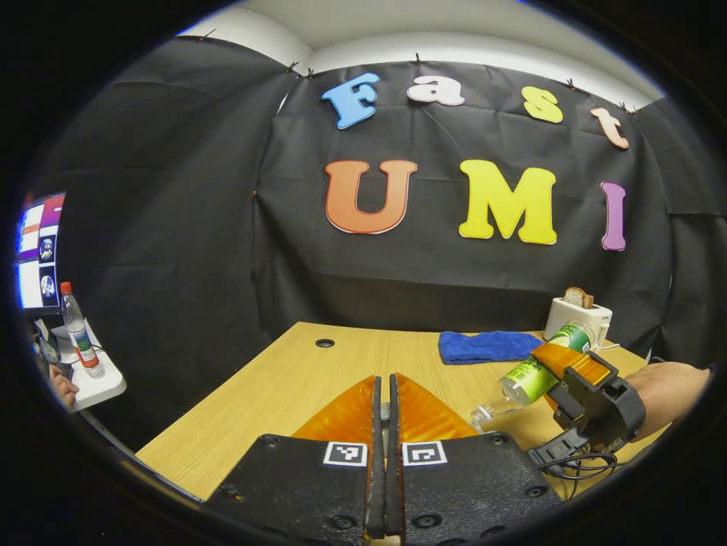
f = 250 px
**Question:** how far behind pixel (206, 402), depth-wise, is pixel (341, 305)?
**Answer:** 471 mm

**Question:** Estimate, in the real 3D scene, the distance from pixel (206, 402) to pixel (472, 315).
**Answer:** 723 mm

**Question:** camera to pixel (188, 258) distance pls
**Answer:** 575 mm

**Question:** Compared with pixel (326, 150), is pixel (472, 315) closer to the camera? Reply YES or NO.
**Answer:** YES

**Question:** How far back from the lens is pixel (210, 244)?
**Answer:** 641 mm

